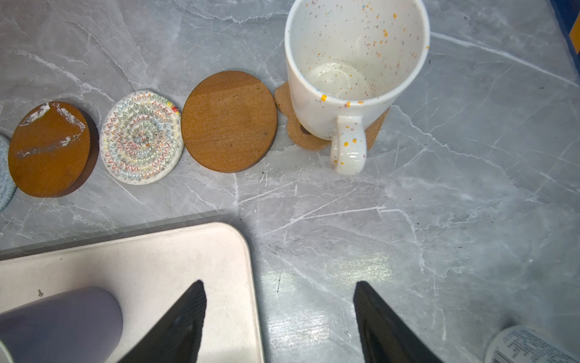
Operator: is the speckled mug on the gripper's right side
Return a boolean.
Robot: True
Operator: Along the approach axis only, how far from the fingertips to the speckled mug in m?
Robot: 0.156 m
